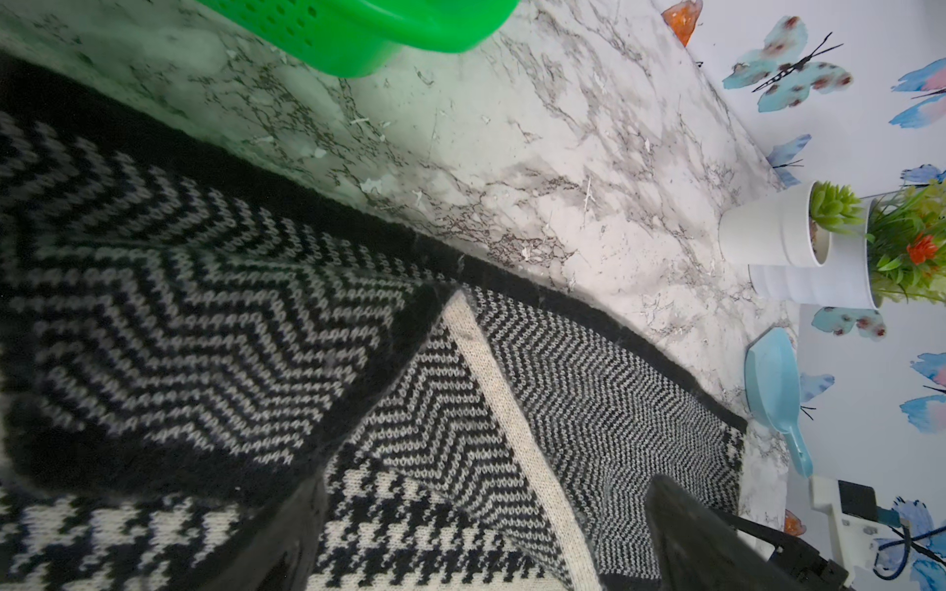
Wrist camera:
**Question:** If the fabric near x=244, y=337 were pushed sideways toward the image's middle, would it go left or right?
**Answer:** right

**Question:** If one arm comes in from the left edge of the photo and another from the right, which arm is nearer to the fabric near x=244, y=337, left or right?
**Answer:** left

